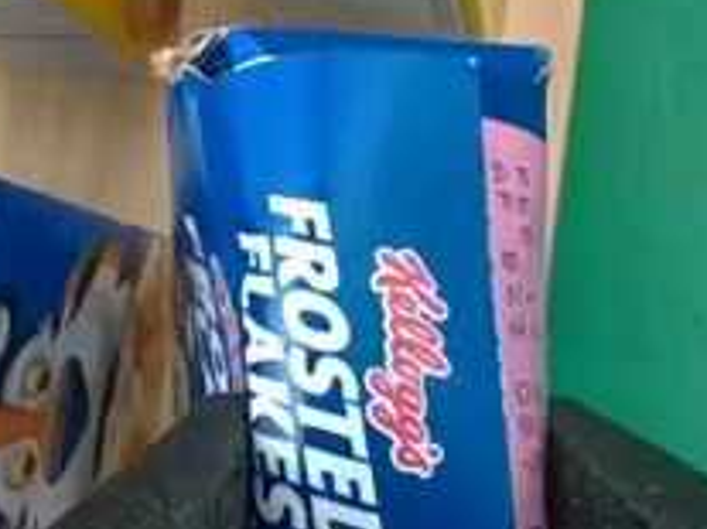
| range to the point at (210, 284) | 101 mm |
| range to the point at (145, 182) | 237 mm |
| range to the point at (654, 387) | 358 mm |
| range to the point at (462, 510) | 92 mm |
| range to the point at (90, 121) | 240 mm |
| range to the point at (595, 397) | 361 mm |
